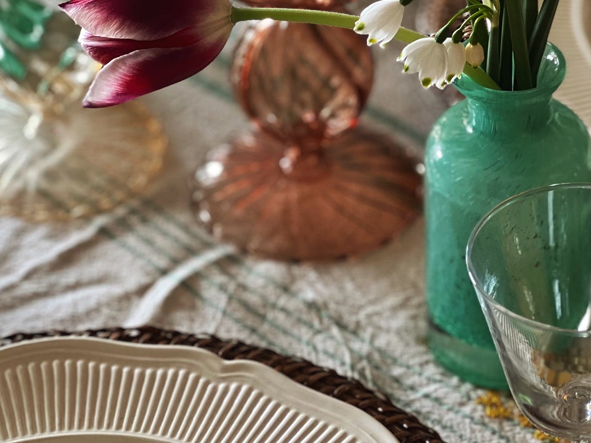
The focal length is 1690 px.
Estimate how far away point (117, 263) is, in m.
0.809
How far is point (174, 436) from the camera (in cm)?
64.9
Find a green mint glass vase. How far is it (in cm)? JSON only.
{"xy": [475, 185], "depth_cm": 67.8}
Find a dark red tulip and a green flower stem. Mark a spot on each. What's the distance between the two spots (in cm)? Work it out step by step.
Dark red tulip: at (149, 32), depth ≈ 59.7 cm
Green flower stem: at (339, 24), depth ≈ 62.2 cm
Gap in the image plane ≈ 6.7 cm
Depth gap = 62.2 - 59.7 = 2.5 cm
Straight-line distance = sqrt(gap in the image plane^2 + depth gap^2) = sqrt(6.7^2 + 2.5^2) = 7.2 cm
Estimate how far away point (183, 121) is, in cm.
90.0
